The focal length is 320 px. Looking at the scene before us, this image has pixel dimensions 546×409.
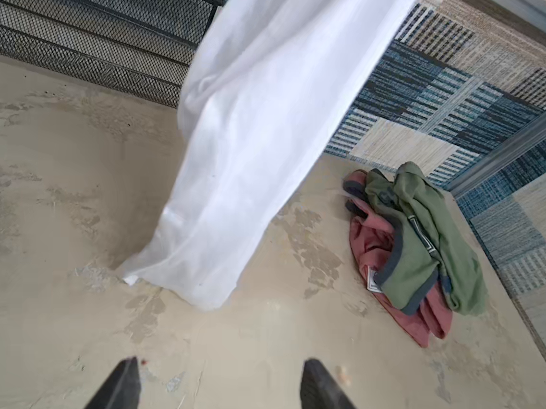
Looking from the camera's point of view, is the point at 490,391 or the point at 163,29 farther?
the point at 490,391

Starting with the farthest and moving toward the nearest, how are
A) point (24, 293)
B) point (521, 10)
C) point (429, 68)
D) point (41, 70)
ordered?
point (429, 68), point (521, 10), point (41, 70), point (24, 293)

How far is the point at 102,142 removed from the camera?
1.578 ft

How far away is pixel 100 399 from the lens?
0.238ft

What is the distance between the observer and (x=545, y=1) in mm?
587

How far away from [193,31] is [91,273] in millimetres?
394

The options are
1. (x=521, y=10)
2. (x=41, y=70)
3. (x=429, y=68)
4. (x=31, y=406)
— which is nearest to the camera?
(x=31, y=406)

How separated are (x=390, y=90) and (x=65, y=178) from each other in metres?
0.640

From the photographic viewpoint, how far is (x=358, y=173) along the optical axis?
0.744m

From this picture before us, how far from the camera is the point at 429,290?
1.873ft

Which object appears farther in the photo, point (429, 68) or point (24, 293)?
point (429, 68)

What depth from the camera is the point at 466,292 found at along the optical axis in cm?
57.7

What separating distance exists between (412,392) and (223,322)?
305 millimetres

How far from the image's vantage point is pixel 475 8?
613 mm

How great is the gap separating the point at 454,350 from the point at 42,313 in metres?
0.641

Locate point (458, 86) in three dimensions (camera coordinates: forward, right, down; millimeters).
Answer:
(739, 378, -234)

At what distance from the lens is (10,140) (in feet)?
1.323

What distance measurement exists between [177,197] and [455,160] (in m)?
0.866

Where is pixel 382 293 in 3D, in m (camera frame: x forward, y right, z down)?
(0.582, 0.177, 0.137)

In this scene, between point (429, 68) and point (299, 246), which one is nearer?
point (299, 246)

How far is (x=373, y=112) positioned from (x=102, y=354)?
67.8 cm

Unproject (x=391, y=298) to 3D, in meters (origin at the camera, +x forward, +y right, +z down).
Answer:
(0.562, 0.184, 0.140)

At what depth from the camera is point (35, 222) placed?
365 millimetres
